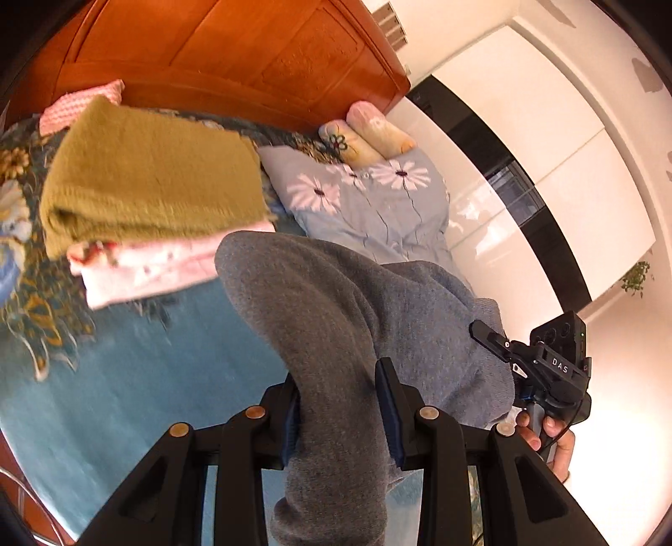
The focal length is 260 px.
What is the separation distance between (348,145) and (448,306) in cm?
103.9

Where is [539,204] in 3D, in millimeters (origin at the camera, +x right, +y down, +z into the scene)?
(1374, -623, 1303)

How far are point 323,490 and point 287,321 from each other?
74 millimetres

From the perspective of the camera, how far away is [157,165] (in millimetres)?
187

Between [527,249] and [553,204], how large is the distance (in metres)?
0.40

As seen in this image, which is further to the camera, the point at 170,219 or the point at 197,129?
the point at 197,129

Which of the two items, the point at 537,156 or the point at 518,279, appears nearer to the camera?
the point at 537,156

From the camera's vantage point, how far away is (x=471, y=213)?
153.9 cm

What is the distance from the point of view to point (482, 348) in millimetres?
209

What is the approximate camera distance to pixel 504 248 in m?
1.52

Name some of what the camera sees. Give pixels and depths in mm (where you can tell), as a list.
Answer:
- pale blue daisy-print duvet (370, 202): 693 mm
- olive knit (147, 185): 168 mm
- folded grey knit garment (345, 319): 133 mm
- orange wooden headboard (235, 55)

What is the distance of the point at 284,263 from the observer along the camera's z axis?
13.2 centimetres

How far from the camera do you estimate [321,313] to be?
12.2 centimetres

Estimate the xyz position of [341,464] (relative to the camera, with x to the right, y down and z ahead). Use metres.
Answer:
(0.000, 0.068, 0.087)

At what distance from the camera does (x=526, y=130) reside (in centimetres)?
113.1

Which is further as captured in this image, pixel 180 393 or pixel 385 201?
pixel 385 201

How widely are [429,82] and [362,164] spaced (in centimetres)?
112.5

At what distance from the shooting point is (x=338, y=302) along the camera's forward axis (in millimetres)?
139
